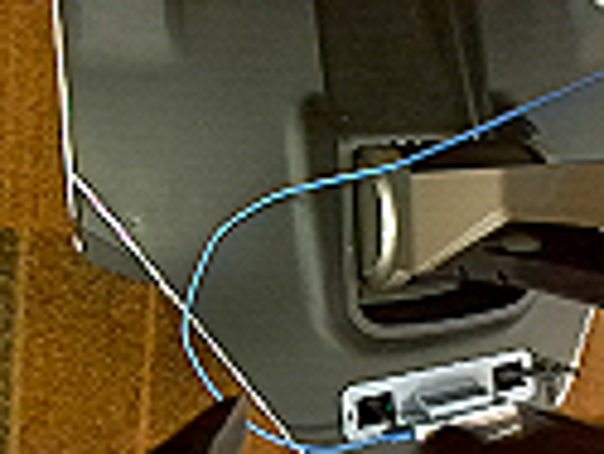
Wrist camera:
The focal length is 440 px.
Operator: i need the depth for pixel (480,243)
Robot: Its depth is about 29.3 centimetres.
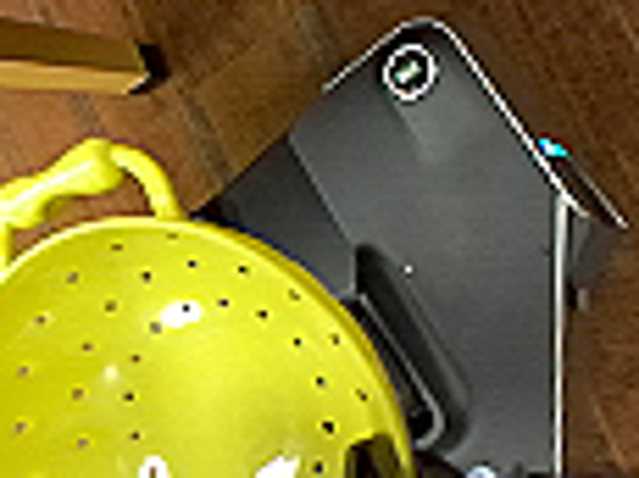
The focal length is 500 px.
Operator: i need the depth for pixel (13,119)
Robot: Its depth is about 137.5 centimetres.
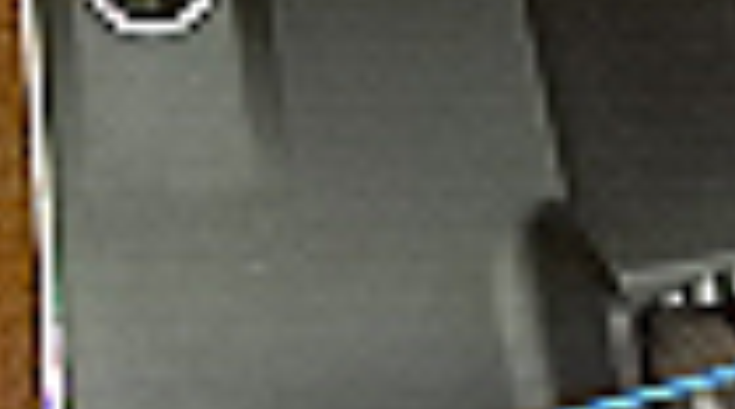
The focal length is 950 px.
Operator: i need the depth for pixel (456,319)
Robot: Its depth is about 42.7 centimetres.
